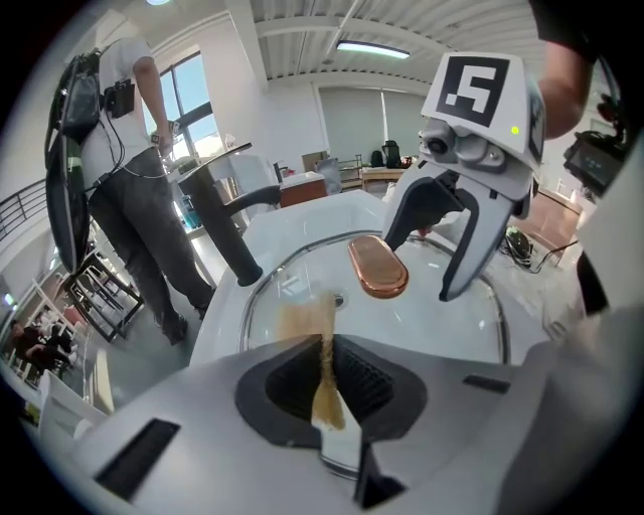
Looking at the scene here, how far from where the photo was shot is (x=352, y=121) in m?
2.984

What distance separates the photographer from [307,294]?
204 millimetres

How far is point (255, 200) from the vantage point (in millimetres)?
185

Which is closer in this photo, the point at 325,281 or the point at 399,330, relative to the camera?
the point at 399,330

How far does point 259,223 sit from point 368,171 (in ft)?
11.948

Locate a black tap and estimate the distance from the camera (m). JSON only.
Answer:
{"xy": [222, 226], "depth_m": 0.178}

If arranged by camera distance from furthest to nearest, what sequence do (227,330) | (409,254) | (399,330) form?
1. (409,254)
2. (227,330)
3. (399,330)

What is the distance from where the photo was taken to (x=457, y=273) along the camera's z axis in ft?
0.301

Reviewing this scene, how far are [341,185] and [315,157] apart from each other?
3.122ft

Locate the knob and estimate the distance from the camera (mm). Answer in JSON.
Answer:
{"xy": [377, 267], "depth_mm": 110}

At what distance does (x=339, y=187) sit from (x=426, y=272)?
369.8cm

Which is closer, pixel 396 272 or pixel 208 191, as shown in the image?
pixel 396 272

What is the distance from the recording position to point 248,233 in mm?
393

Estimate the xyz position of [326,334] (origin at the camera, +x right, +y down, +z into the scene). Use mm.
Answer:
(2, 56, 100)

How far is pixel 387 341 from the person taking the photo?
5.31 inches

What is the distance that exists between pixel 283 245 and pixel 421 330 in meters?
0.284

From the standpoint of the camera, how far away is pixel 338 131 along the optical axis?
307.4 centimetres

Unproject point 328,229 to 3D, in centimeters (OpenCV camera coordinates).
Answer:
(1.2, -6.3, 35.1)

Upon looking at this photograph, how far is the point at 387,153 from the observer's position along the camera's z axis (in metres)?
3.339

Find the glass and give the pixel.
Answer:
(443, 323)
